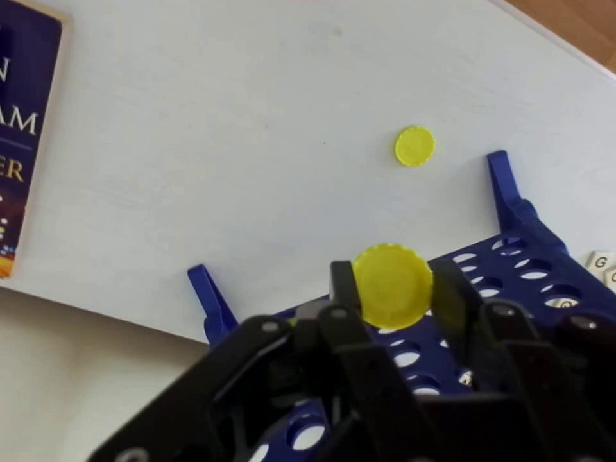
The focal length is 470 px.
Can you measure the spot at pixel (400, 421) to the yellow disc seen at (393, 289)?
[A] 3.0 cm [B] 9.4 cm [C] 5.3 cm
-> [B]
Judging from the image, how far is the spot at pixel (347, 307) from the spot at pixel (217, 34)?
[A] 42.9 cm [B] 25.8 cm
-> [B]
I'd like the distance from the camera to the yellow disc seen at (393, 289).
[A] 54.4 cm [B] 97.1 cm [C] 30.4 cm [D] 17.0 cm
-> [D]
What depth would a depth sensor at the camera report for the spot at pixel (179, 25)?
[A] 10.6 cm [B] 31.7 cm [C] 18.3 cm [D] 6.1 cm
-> [B]
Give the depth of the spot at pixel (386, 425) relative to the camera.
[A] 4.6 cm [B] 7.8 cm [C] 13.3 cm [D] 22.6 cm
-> [B]
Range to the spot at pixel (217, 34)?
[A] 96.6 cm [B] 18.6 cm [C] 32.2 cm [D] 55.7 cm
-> [C]
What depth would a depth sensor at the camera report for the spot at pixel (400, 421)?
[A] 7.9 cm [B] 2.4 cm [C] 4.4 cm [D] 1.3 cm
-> [A]
